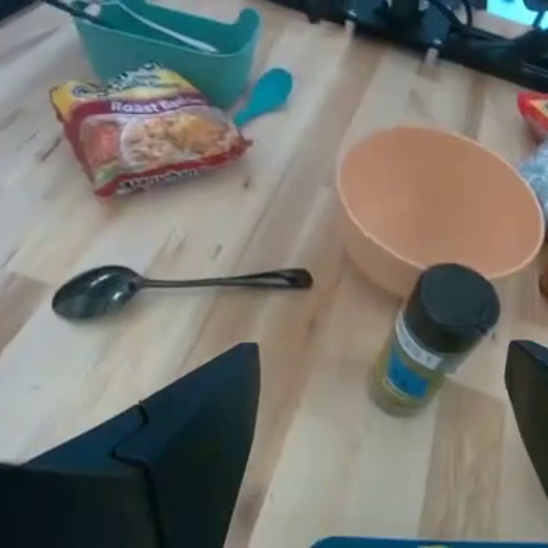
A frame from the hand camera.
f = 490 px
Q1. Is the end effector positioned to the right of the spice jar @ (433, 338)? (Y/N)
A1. N

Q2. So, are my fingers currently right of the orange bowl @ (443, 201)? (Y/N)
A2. N

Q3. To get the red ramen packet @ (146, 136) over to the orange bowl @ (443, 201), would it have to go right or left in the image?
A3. right

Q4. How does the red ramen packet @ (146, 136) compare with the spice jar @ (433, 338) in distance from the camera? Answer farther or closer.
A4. farther

